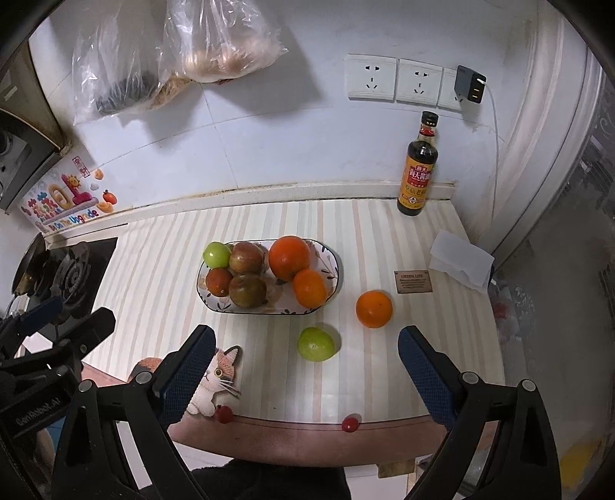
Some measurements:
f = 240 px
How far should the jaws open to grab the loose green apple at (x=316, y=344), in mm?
Something like 53 mm.
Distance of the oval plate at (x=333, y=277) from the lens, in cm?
About 42 cm.
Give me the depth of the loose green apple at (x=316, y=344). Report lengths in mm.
About 335 mm from the camera.
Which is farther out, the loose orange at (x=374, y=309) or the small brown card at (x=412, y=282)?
My answer is the small brown card.
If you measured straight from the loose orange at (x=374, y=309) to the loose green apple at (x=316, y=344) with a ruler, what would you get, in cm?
The distance is about 10 cm.
